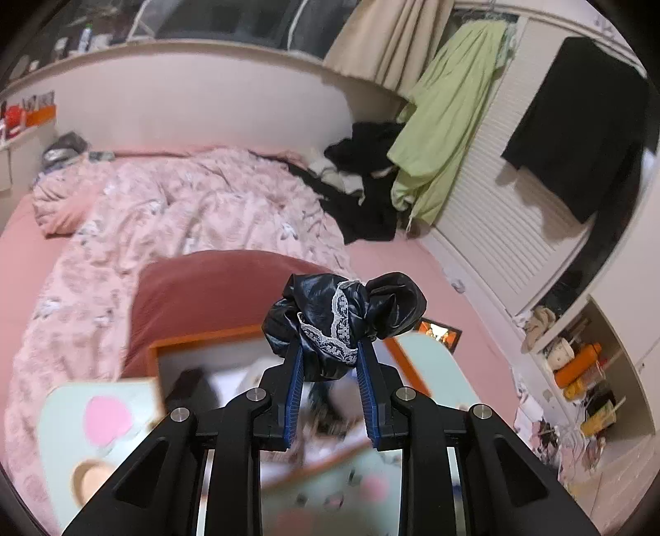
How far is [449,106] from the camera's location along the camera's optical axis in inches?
28.93

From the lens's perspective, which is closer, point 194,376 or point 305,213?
point 194,376

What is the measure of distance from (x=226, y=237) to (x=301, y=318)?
441 mm

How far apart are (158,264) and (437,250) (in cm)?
103.2

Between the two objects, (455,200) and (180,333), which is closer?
(180,333)

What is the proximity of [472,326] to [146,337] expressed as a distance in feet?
2.998

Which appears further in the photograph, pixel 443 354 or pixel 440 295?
pixel 440 295

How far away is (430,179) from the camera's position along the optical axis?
0.894 meters

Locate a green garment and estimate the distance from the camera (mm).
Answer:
(446, 123), 762 mm

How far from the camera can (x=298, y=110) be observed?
3.330 ft

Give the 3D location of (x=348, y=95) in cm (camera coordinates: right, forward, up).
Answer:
(8.9, 102.0, 92.2)

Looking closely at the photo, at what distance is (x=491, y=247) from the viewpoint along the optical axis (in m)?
0.831

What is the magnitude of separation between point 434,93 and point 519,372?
43.94 inches

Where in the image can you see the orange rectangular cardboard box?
(198,343)

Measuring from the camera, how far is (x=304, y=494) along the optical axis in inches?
7.10

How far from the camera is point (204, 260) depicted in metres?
0.308

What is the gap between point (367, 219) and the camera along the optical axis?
1.038 metres

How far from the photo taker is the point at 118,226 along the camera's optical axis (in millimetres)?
425

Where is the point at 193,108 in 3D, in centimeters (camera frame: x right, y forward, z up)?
(-60.0, 81.2, 75.8)
